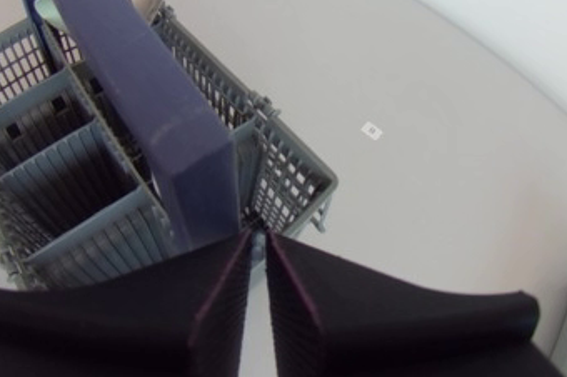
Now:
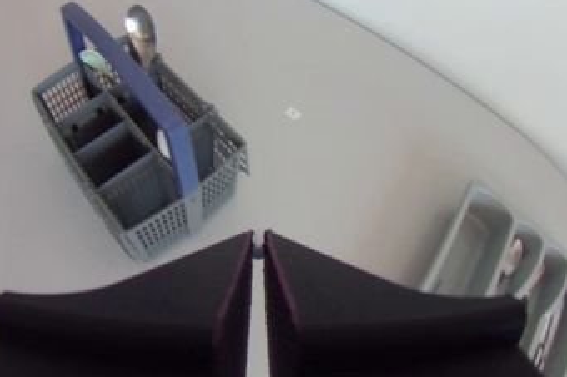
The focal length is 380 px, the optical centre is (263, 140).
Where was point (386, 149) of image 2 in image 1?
[500, 193]
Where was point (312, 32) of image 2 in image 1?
[393, 21]
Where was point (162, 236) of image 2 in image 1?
hidden
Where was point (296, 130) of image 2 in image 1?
[381, 159]
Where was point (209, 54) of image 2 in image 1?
[252, 35]
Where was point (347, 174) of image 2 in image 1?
[455, 231]
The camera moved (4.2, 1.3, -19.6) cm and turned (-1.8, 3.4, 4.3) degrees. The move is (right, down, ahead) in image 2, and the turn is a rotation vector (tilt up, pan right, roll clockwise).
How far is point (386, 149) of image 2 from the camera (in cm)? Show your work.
In image 1: (500, 193)
Lens distortion: too large to triangulate
Depth by eye ≈ 53.6 cm
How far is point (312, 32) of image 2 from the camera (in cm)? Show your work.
In image 1: (393, 21)
Lens distortion: too large to triangulate
Depth by eye ≈ 65.9 cm
